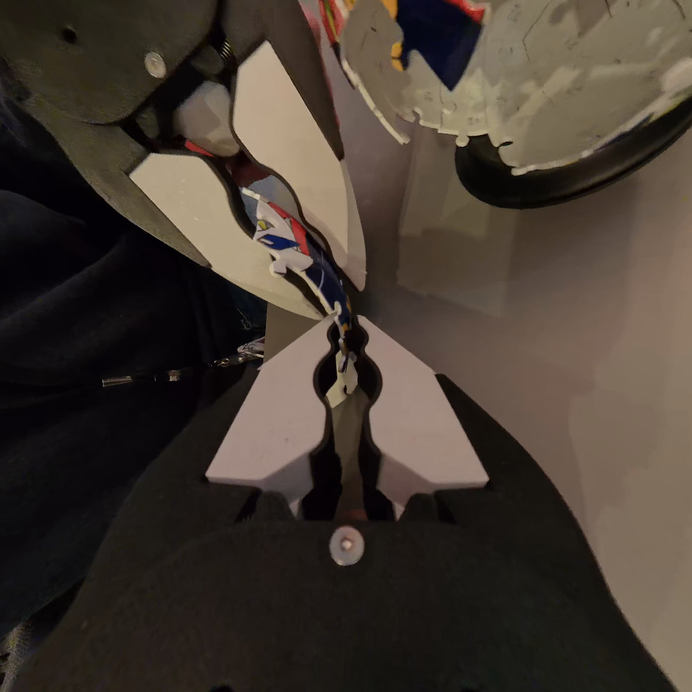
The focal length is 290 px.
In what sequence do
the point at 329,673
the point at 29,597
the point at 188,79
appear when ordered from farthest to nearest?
1. the point at 29,597
2. the point at 188,79
3. the point at 329,673

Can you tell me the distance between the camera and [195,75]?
0.337ft

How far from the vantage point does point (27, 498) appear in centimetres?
16.2

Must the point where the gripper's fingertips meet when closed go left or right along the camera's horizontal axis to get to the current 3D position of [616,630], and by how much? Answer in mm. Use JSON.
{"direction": "right", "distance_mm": 41}

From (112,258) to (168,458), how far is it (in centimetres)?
24.0

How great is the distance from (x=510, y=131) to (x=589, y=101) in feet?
0.180

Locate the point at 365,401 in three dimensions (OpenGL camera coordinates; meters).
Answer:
(0.011, -0.031, -0.161)

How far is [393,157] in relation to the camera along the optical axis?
0.189 meters

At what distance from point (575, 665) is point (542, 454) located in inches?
3.22

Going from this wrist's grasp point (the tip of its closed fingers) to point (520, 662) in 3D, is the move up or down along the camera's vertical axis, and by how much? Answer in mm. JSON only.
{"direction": "down", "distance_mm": 57}

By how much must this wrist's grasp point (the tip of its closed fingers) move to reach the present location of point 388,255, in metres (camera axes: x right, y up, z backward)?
(0.025, 0.039, -0.021)

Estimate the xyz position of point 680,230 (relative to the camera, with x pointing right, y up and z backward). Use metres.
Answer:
(0.113, 0.039, -0.098)

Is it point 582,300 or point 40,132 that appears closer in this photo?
point 582,300

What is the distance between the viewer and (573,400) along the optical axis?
0.106 m

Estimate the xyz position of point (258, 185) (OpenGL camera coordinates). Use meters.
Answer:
(-0.084, 0.155, -0.281)

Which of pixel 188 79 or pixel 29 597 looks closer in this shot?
pixel 188 79

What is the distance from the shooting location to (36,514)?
0.164m

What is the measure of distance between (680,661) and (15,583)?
28.1 centimetres

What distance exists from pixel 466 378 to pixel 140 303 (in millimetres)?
251

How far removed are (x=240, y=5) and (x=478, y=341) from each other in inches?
5.74

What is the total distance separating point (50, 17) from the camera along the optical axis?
0.283 feet

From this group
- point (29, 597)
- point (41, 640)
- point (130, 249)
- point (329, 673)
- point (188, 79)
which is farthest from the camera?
point (130, 249)

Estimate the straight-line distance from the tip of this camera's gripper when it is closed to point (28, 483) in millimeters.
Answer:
201

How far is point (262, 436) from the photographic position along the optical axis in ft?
0.240

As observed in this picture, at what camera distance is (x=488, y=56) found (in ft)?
0.216

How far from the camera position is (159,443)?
0.218 metres
